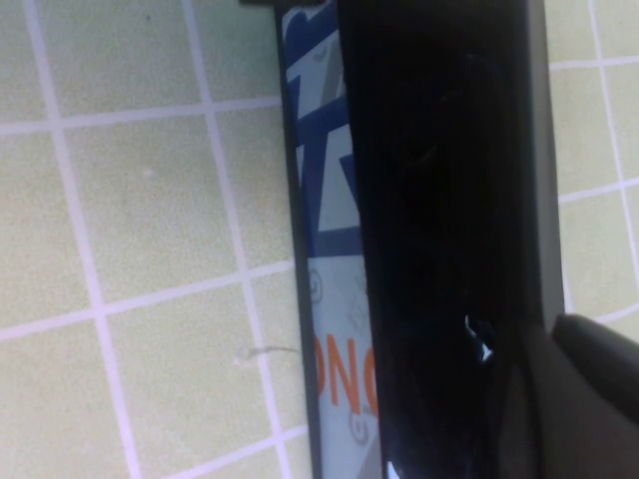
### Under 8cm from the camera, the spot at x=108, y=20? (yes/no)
No

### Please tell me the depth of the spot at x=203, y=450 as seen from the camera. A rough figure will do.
Around 17cm

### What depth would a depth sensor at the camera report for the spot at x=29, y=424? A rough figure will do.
Around 15cm

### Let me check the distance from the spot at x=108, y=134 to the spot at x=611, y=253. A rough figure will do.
Around 18cm

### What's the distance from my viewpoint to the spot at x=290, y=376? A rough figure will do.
Around 18cm

